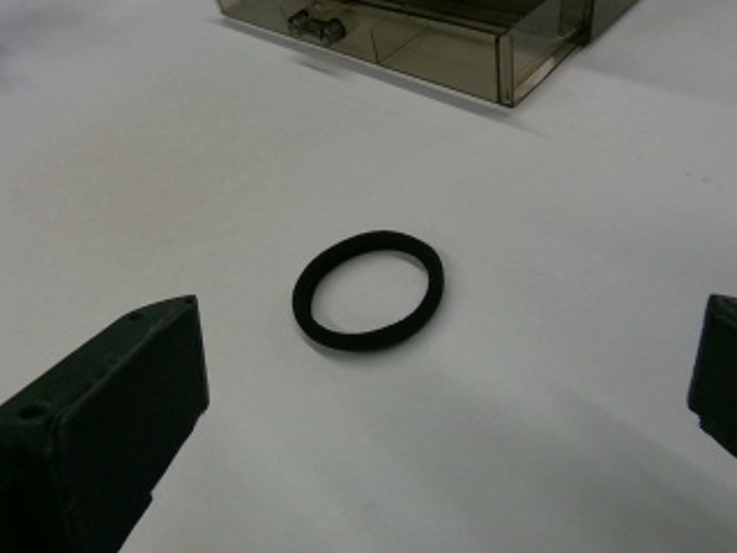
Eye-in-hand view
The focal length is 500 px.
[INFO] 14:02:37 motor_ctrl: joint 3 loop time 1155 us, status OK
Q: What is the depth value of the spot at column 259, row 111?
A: around 0.252 m
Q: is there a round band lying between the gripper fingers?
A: Yes, there's a round band lying between them.
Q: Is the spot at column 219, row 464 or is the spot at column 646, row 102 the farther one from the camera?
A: the spot at column 646, row 102
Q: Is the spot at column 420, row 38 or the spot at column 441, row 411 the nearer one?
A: the spot at column 441, row 411
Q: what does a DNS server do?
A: It translates domain names into IP addresses.
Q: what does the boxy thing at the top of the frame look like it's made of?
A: It looks like smoky see-through plastic.
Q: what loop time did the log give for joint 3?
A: The log gave a loop time of 1155 us for joint 3.
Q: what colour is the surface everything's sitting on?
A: white or light grey
